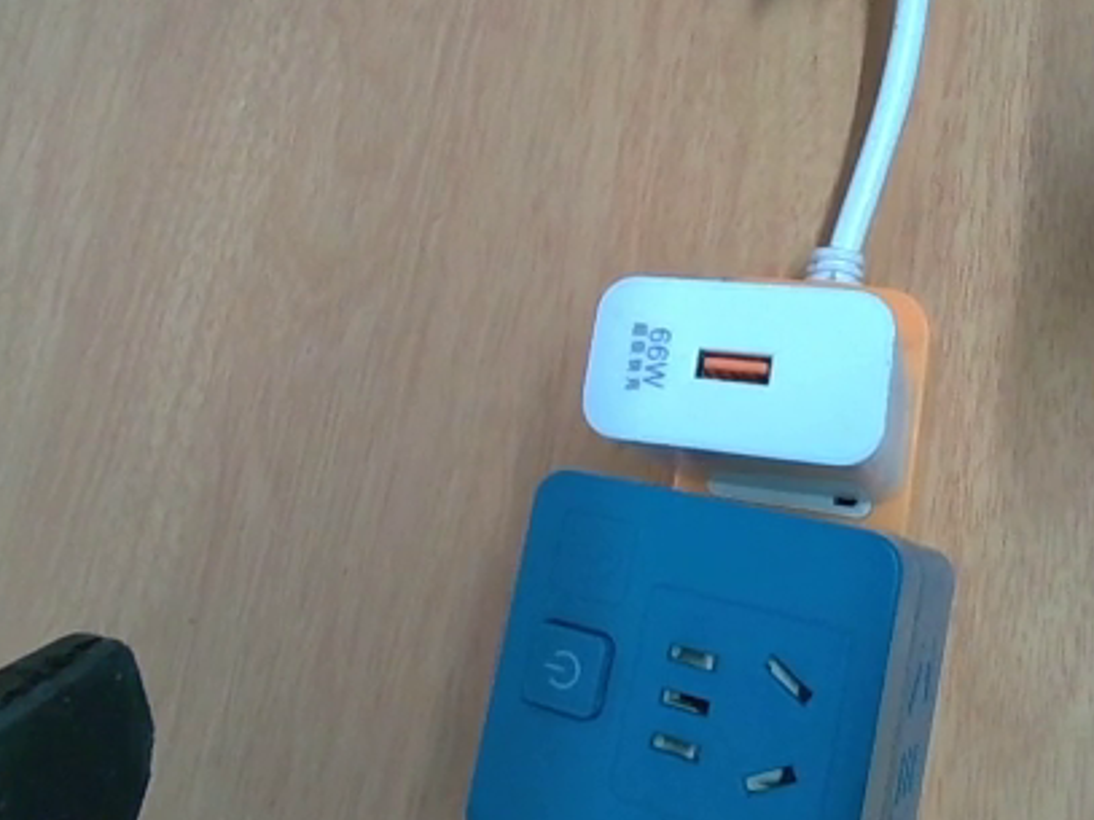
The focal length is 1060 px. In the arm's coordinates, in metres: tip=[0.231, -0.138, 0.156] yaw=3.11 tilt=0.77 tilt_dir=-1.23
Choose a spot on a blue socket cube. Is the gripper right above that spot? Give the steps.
Blue socket cube: pixel (705, 751)
Going straight down, the gripper lands at: (772, 667)
Offset right in the picture ≈ -0.010 m
Offset up in the picture ≈ -0.011 m
Picture right, in the arm's axes = (cos(yaw), sin(yaw)) = (cos(3.11), sin(3.11)) = (-1.000, 0.032)
Picture up, in the arm's axes = (-sin(yaw), cos(yaw)) = (-0.032, -1.000)
Move = offset right × picture right + offset up × picture up = -0.010 × (-1.000, 0.032) + (-0.011) × (-0.032, -1.000) = (0.010, 0.011) m
Goal = tip + move = (0.231, -0.138) + (0.010, 0.011) = (0.241, -0.127) m
Distance to move = √(0.010² + 0.011²) = 0.015 m
Lined up (within 0.02 m)? 0.015 < 0.02, so yes
